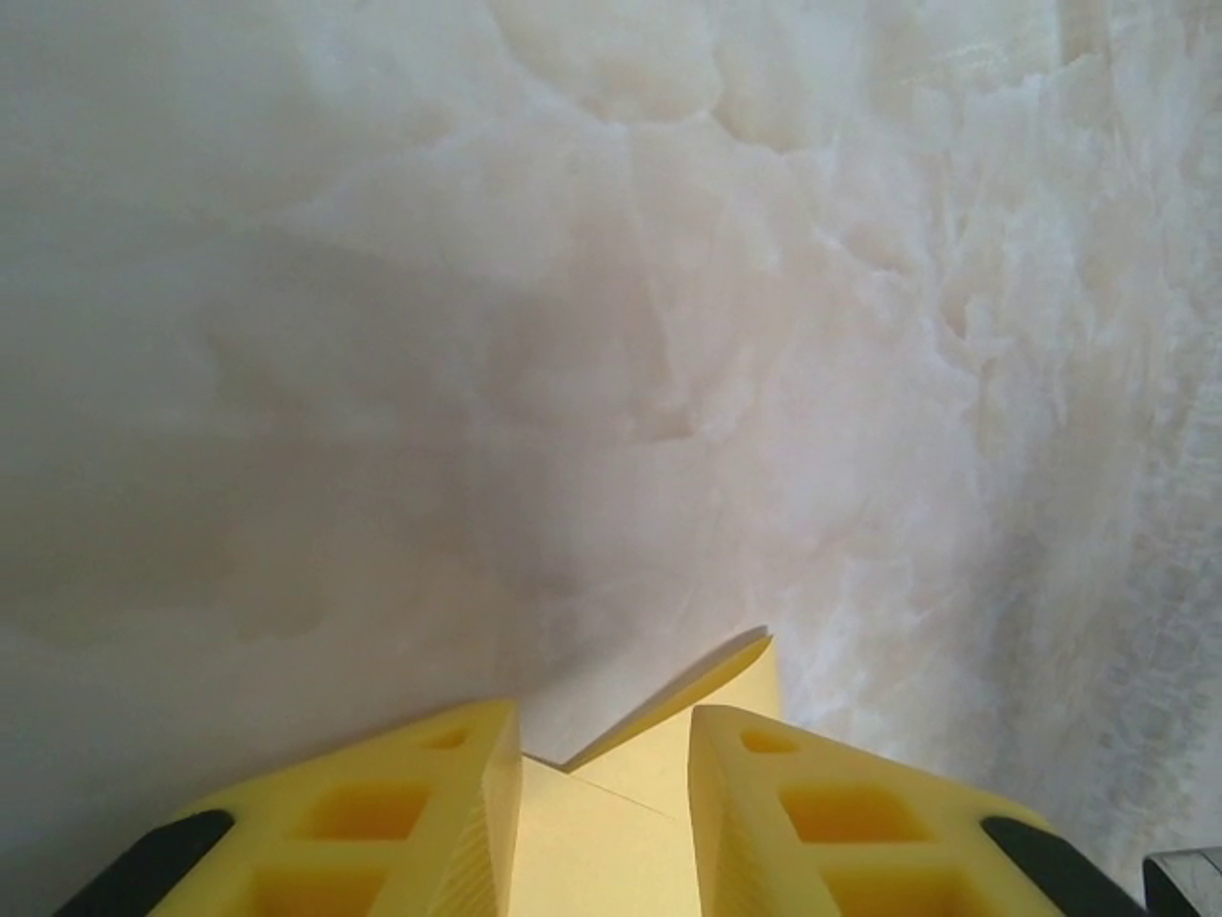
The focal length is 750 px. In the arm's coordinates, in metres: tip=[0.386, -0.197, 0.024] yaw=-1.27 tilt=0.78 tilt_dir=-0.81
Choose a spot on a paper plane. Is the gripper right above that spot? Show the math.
Paper plane: at (611, 841)
Going straight down, the gripper lands at: (556, 712)
Offset right in the image ≈ 0.010 m
Offset up in the image ≈ -0.024 m
Image right, in the arm's axes = (cos(yaw), sin(yaw)) = (cos(-1.27), sin(-1.27)) = (0.296, -0.955)
Image up, in the arm's axes = (-sin(yaw), cos(yaw)) = (0.955, 0.296)
Move = offset right · image right + offset up · image up = 0.010 · (0.296, -0.955) + (-0.024) · (0.955, 0.296) = (-0.020, -0.017) m
New position = tip + move = (0.386, -0.197) + (-0.020, -0.017) = (0.366, -0.214) m
Length of the move = √((-0.020)² + (-0.017)²) = 0.026 m
Lined up (within 0.02 m)? 0.026 ≥ 0.02, so no
